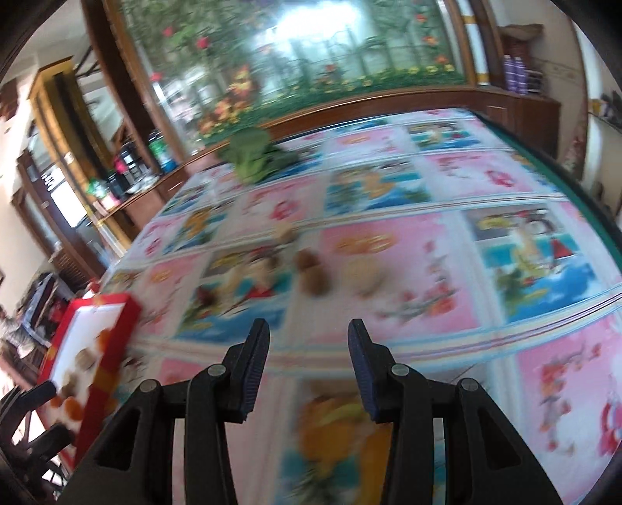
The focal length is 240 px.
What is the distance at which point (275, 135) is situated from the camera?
3.692 ft

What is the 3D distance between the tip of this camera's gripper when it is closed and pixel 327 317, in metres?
0.04

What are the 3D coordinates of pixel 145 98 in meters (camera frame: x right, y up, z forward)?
(-1.007, 1.013, 0.957)

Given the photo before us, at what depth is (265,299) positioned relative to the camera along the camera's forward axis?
8.12 inches

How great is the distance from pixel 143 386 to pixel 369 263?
0.18 metres

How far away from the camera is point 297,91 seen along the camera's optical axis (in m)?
1.02

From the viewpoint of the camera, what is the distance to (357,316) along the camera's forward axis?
0.541 feet

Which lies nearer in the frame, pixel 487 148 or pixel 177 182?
pixel 487 148

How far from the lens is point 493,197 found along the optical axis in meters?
0.20

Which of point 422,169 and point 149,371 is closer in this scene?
point 149,371

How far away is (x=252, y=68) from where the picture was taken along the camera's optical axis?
3.040 ft

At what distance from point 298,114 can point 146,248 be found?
99.4cm

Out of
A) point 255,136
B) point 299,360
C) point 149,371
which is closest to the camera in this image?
point 299,360

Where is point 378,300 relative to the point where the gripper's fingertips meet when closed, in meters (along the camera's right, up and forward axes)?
(0.050, 0.009, 0.039)

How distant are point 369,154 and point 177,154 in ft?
4.51

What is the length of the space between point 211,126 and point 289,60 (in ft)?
1.92

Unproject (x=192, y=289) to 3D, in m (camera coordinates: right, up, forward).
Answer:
(-0.134, -0.031, 0.254)

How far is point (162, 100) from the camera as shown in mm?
1020

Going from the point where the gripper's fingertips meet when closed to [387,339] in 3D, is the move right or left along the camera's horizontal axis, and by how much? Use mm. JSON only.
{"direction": "right", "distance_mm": 50}

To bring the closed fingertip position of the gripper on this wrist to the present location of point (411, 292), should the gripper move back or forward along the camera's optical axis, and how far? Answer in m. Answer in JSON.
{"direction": "forward", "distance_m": 0.033}

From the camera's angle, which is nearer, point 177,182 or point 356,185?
point 356,185

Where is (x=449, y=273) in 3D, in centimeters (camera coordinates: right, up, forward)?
(10.8, -0.8, 16.0)

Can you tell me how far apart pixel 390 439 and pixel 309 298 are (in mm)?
122

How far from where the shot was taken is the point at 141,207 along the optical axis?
133.9 cm

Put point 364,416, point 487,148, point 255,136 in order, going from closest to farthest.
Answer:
point 364,416
point 487,148
point 255,136

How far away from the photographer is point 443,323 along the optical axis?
13.7cm

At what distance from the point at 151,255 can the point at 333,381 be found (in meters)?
0.40
